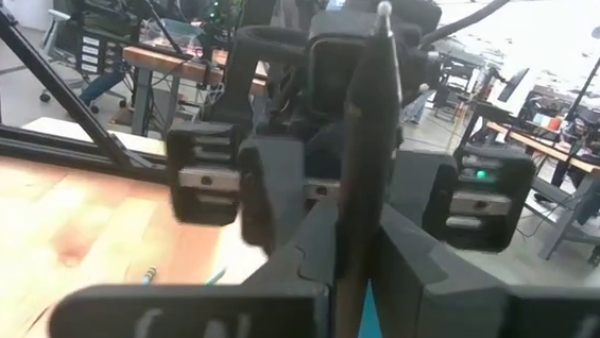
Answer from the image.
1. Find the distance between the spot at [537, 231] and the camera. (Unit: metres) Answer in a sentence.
Measured from the camera, the spot at [537, 231] is 3.16 m away.
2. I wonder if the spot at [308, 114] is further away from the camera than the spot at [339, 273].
Yes.
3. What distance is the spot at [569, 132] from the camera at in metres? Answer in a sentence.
From the lens, the spot at [569, 132] is about 3.03 m away.
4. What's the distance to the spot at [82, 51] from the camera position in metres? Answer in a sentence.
The depth of the spot at [82, 51] is 1.76 m.
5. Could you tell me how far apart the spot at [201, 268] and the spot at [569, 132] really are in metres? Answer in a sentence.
The spot at [569, 132] lies at a distance from the spot at [201, 268] of about 3.70 m.
